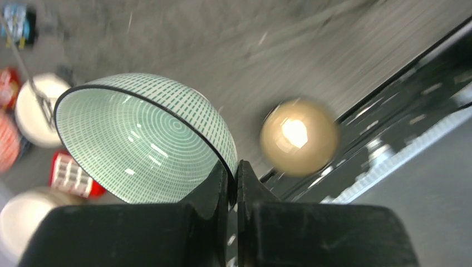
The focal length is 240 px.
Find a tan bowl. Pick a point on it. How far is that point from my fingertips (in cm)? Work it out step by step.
Where the fingertips would meet: at (231, 163), depth ≈ 14.9 cm
Tan bowl: at (300, 132), depth ≈ 37.1 cm
Forward = object depth - fingertip depth = 37.1 - 14.9 = 22.2 cm
Right of the fingertips ≈ 10.3 cm
Down from the fingertips ≈ -2.2 cm
Total distance = sqrt(forward^2 + right^2 + down^2) = sqrt(22.2^2 + 10.3^2 + (-2.2)^2) = 24.6 cm
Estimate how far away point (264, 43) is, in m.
0.43
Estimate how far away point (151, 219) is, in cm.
3.2
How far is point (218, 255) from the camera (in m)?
0.07
